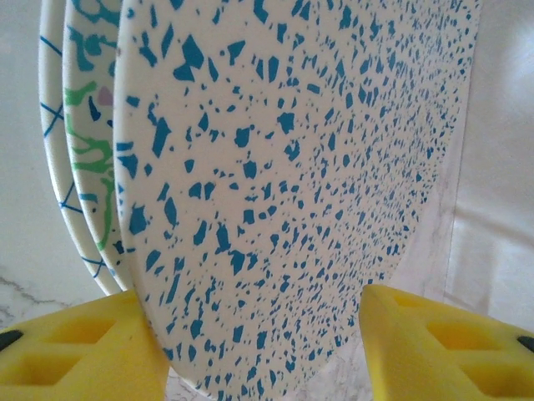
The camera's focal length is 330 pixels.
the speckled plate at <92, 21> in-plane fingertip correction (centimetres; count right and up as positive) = (-4, 7)
